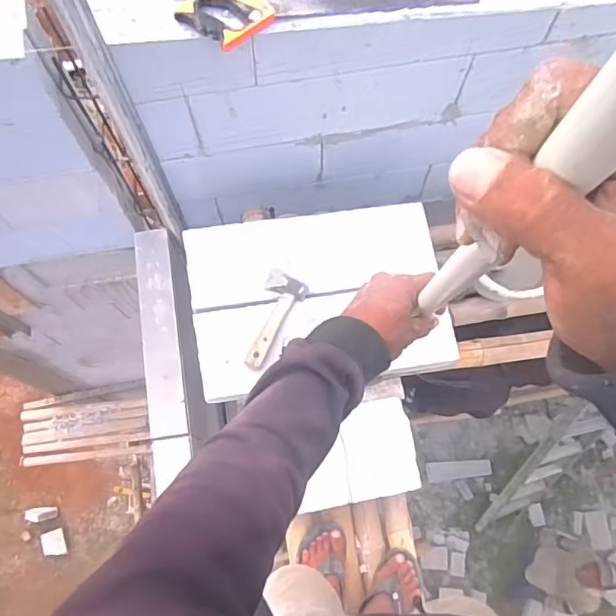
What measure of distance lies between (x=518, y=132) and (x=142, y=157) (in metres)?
1.172

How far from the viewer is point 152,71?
41.60 inches

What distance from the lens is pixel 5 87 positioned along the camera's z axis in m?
1.036

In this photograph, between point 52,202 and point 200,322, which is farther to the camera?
point 52,202

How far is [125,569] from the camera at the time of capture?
0.286m

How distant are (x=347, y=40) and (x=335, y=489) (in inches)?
35.44

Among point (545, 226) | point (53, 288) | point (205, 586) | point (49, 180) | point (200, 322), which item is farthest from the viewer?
point (53, 288)

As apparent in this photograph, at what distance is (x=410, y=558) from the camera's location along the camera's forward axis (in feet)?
3.936

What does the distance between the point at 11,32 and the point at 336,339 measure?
92.7 centimetres

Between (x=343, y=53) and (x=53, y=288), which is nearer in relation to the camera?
(x=343, y=53)

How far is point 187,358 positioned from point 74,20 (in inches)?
32.96

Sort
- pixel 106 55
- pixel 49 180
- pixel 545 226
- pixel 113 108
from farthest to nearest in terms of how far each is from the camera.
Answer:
1. pixel 49 180
2. pixel 113 108
3. pixel 106 55
4. pixel 545 226

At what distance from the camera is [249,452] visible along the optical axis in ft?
1.224

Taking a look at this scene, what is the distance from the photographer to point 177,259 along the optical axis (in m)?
1.531

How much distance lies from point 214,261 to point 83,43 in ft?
1.715

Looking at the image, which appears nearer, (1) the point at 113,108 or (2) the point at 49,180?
(1) the point at 113,108

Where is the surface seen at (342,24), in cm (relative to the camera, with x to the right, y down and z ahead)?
(6.3, -52.8, 106.6)

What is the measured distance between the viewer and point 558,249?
0.172 metres

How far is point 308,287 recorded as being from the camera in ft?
4.172

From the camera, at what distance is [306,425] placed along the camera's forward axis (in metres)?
0.399

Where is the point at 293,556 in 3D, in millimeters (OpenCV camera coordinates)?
(-33, 552, 1194)

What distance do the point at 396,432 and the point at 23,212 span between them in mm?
1106

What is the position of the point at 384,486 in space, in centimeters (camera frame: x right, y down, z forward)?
(16.5, 38.5, 117.4)
